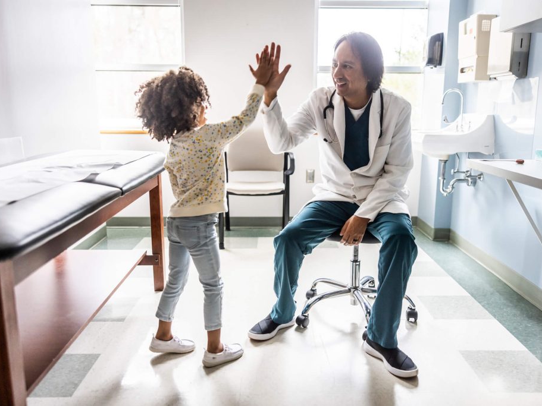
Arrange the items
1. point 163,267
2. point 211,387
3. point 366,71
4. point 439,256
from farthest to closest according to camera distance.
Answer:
1. point 439,256
2. point 163,267
3. point 366,71
4. point 211,387

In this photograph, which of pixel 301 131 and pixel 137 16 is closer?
pixel 301 131

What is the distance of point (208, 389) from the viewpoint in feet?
4.83

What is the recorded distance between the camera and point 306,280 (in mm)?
2449

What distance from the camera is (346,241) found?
170cm

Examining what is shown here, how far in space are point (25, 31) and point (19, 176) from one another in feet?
4.63

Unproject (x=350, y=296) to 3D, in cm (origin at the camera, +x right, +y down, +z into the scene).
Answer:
(39, 46, 220)

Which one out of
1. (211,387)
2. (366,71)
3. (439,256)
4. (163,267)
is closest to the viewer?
(211,387)

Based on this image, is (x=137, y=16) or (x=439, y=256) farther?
(x=137, y=16)

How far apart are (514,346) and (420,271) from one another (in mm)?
851

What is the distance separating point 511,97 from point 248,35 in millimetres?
1932

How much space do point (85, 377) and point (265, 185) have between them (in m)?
1.81

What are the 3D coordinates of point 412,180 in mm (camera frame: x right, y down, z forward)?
(1136, -182, 3622)

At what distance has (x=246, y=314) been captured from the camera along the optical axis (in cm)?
203

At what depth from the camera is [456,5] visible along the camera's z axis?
9.80 ft

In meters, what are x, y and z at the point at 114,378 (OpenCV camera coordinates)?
(-0.53, 0.60, 1.55)

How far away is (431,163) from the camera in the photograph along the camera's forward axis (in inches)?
131

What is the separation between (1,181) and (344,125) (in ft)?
3.99

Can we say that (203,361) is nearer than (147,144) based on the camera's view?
Yes

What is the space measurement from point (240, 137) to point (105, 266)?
170 centimetres

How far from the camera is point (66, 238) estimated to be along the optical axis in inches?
46.3

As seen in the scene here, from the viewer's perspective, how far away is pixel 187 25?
134 inches

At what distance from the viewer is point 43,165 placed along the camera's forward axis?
1.59m
